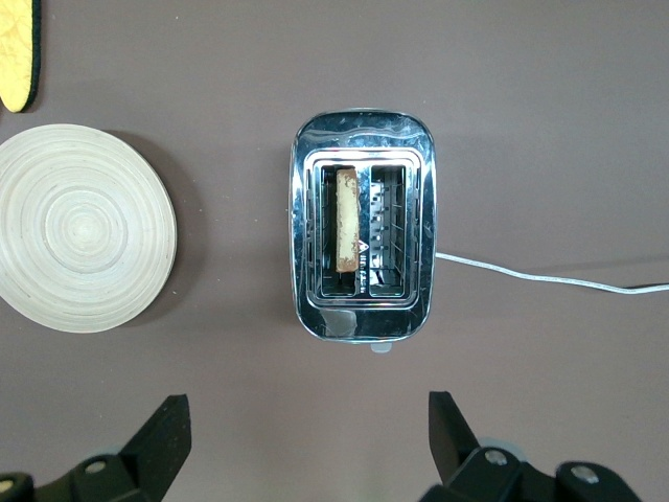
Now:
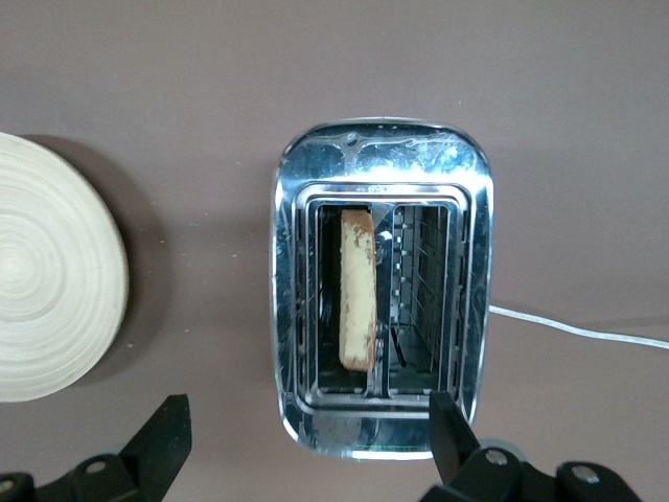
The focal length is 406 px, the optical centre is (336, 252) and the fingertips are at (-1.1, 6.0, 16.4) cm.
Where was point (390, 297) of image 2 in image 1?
[370, 228]
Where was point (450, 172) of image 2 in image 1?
[406, 142]
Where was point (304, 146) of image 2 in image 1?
[312, 127]
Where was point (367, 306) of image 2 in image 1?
[352, 222]
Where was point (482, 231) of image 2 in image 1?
[428, 181]
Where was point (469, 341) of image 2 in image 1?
[423, 255]
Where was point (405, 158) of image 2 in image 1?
[377, 134]
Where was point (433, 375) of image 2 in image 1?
[401, 286]
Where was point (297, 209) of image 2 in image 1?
[307, 169]
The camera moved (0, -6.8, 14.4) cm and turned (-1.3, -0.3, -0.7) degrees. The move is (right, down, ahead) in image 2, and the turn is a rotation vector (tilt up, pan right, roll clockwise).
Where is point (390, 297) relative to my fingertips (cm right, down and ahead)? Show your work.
Match in image 1: (370, 228)
Lens distortion: small
Corrected for the turn = (370, 228) rotated by (1.3, 0.3, 0.7) degrees = (373, 219)
Parallax in y = 219 - 297 = -78 px
Pixels from centre = 219 - 252 = -33 px
Depth = (focal length * move down - pixels from centre * move ahead) / parallax = (406 * (-6.8) - (-33) * 14.4) / (-78) = (-2760.8 - (-475.2)) / (-78) = -2285.6 / (-78) = 29.3 cm
Right of the camera = (x - centre x) * depth / focal length = (390 - 336) * 29.3 / 406 = 3.9 cm
Down from the camera = (y - centre y) * depth / focal length = (297 - 252) * 29.3 / 406 = 3.2 cm
Offset = (right, down, depth) - fingertips = (3.9, 3.2, 29.3) - (-1.1, 6.0, 16.4) = (5.0, -2.8, 12.9) cm
Between the fingers? no
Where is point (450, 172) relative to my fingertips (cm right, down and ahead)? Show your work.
Match in image 1: (406, 142)
Lens distortion: small
Corrected for the turn = (406, 142) rotated by (1.3, 0.3, 0.7) degrees = (410, 133)
Parallax in x = 410 - 450 = -40 px
Pixels from centre = 410 - 336 = 74 px
Depth = (focal length * move right - pixels from centre * move ahead) / parallax = (406 * 0 - 74 * 14.4) / (-40) = (0 - 1065.6) / (-40) = -1065.6 / (-40) = 26.6 cm
Right of the camera = (x - centre x) * depth / focal length = (450 - 336) * 26.6 / 406 = 7.5 cm
Down from the camera = (y - centre y) * depth / focal length = (172 - 252) * 26.6 / 406 = -5.2 cm
Offset = (right, down, depth) - fingertips = (7.5, -5.2, 26.6) - (-1.1, 6.0, 16.4) = (8.6, -11.2, 10.2) cm
Between the fingers? no
